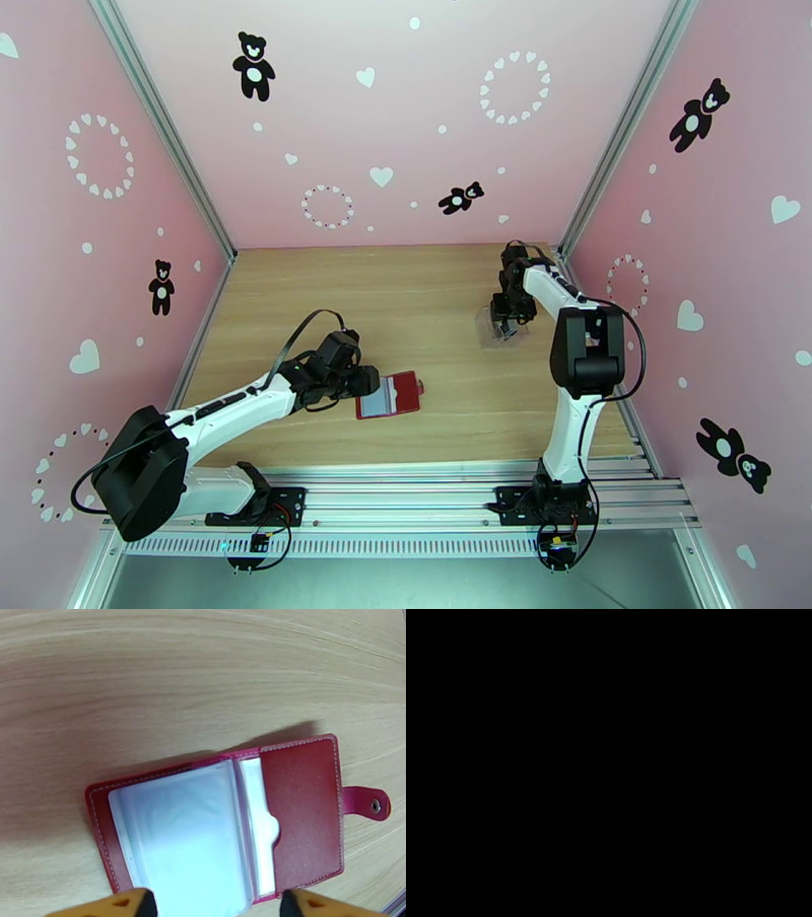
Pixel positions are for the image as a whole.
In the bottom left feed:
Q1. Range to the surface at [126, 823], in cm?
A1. Approximately 13.4 cm

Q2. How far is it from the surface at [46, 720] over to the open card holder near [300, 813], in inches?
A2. Approximately 6.2 in

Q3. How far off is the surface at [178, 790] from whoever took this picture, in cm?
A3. Approximately 14.5 cm

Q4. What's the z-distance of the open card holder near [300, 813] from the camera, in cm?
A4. Approximately 17.8 cm

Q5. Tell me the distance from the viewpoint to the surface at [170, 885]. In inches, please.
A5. Approximately 5.7 in

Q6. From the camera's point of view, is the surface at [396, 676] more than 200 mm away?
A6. Yes

